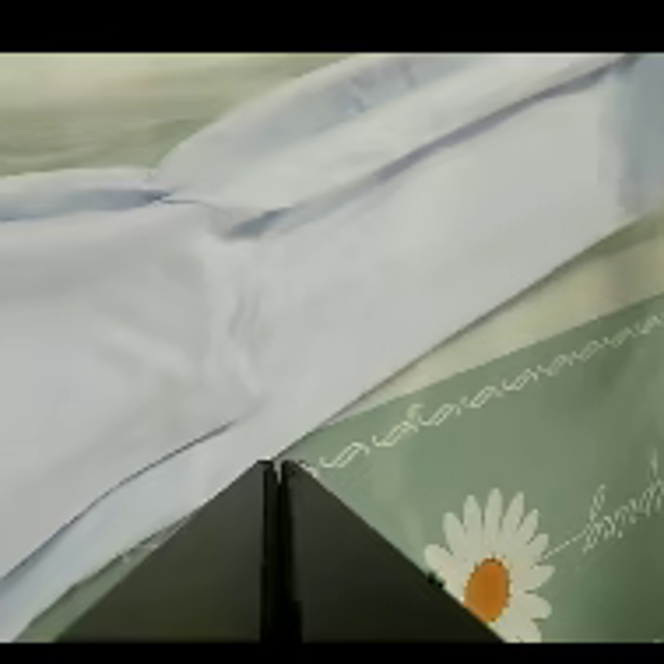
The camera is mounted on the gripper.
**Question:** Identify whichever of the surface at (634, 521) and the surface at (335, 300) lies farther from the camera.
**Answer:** I think the surface at (634, 521).

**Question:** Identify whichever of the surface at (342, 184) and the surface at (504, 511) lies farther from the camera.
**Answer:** I think the surface at (504, 511).

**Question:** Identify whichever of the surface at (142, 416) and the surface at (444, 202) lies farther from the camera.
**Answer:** I think the surface at (444, 202).

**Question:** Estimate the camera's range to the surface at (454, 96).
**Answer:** Depth: 18.6 inches.

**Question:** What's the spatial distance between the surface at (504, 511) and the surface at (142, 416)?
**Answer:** Looks like 9.6 inches.

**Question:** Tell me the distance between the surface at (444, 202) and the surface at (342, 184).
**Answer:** They're about 2.8 inches apart.

